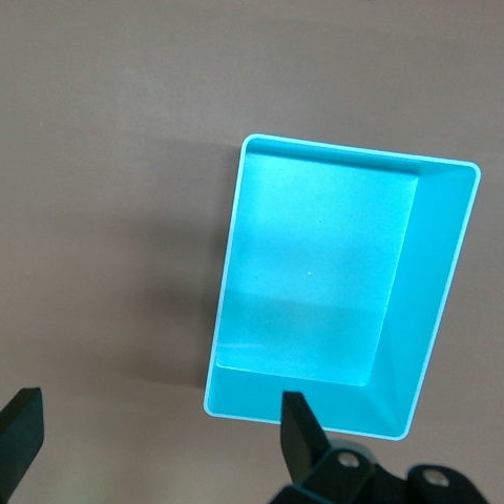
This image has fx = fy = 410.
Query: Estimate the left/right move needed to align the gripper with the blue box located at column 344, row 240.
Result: right: 21.2 centimetres
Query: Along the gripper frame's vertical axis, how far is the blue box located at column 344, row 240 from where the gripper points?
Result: up: 3.4 centimetres
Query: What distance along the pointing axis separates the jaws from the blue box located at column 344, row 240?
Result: 36.7 centimetres
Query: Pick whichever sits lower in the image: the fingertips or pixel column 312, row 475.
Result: pixel column 312, row 475
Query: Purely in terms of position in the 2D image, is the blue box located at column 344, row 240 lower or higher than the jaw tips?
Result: higher
